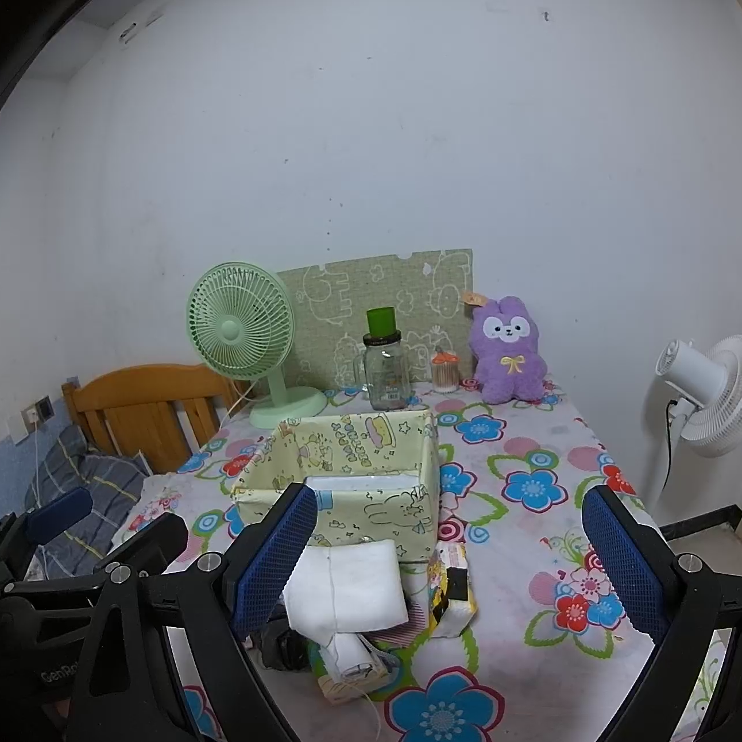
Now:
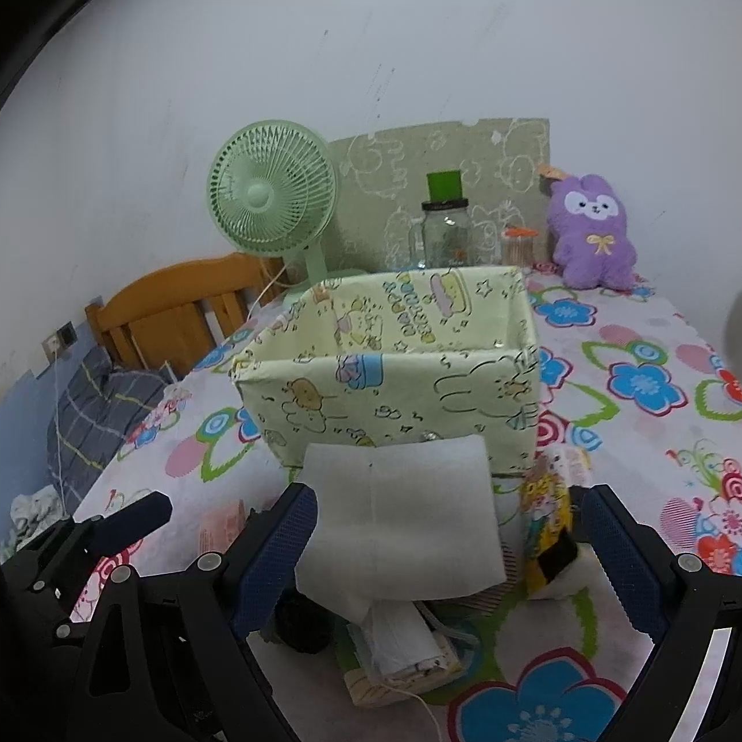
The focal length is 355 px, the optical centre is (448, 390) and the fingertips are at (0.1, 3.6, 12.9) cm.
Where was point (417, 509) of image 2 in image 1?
[356, 581]
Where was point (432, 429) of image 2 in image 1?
[366, 534]
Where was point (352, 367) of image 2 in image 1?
[313, 498]
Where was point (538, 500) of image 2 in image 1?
[433, 577]
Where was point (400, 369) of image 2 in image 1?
[342, 500]
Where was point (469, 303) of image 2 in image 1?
[394, 439]
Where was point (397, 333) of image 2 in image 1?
[344, 460]
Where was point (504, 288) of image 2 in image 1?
[419, 426]
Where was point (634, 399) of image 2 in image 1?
[522, 501]
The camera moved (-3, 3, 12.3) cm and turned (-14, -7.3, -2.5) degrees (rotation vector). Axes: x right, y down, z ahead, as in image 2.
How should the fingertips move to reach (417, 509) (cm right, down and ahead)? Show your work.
In image 1: (356, 581)
Lens distortion: too large to triangulate
Estimated depth ≈ 13.9 cm
Right of the camera ≈ -1.3 cm
Down from the camera ≈ 4.9 cm
Offset = (right, down, depth) − fingertips = (-1.3, 4.9, 13.9) − (0.1, 3.6, 12.9) = (-1.4, 1.3, 1.0) cm
Between the fingers? maybe
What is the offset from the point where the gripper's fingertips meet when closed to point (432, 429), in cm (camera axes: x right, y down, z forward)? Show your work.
In image 1: (366, 534)
Lens distortion: too large to triangulate
Estimated depth ≈ 21.0 cm
Right of the camera = (x − centre x) × depth / focal length = (432 − 448) × 21.0 / 355 = -0.9 cm
Down from the camera = (y − centre y) × depth / focal length = (429 − 390) × 21.0 / 355 = 2.3 cm
Offset = (right, down, depth) − fingertips = (-0.9, 2.3, 21.0) − (0.1, 3.6, 12.9) = (-1.0, -1.3, 8.1) cm
Between the fingers? no
